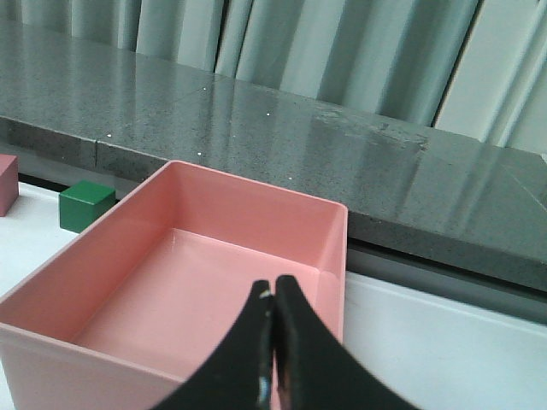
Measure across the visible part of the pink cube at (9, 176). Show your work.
True size ≈ 7.5 cm
Endpoints: (9, 155), (9, 209)
Size in the image = 209 - 155 = 54 px
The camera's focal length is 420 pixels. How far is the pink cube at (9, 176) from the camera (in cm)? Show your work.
Depth = focal length · true size / size in the image = 420 · 7.5 / 54 = 58.3 cm
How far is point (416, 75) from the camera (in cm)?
98.6
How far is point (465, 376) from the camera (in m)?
0.453
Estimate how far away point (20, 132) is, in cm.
58.1
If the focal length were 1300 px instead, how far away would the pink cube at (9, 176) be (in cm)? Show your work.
Depth = focal length · true size / size in the image = 1300 · 7.5 / 54 = 180.6 cm
